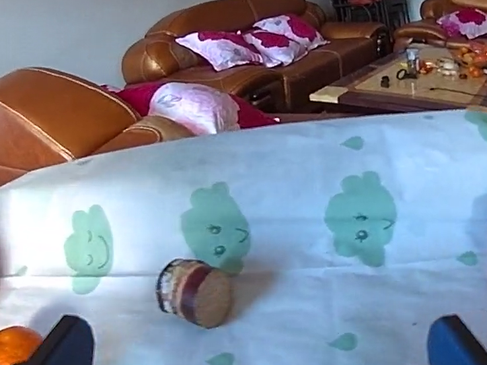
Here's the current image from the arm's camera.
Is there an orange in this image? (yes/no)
yes
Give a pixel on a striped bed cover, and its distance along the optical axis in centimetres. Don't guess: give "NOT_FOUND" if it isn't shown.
NOT_FOUND
